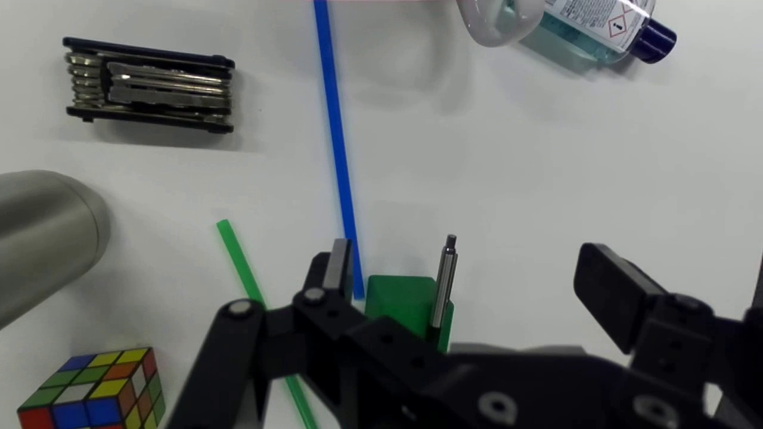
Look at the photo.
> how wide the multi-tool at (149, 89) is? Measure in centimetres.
4.1 centimetres or so.
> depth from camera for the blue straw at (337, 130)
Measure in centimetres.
I'd estimate 27.4 centimetres.
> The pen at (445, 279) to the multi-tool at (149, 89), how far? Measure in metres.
Somewhere around 0.201 metres.
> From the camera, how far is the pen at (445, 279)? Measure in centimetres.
Approximately 25.1 centimetres.
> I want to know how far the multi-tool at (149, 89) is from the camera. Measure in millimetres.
224 millimetres from the camera.
